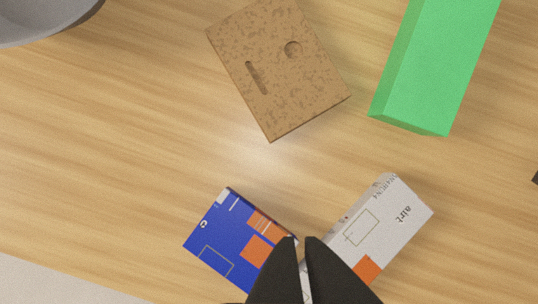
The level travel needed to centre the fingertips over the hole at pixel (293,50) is 12.7 centimeters.
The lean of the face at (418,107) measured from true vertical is 81 degrees.
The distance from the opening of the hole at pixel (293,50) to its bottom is 0.4 centimeters.
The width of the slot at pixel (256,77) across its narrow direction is 0.5 centimeters.
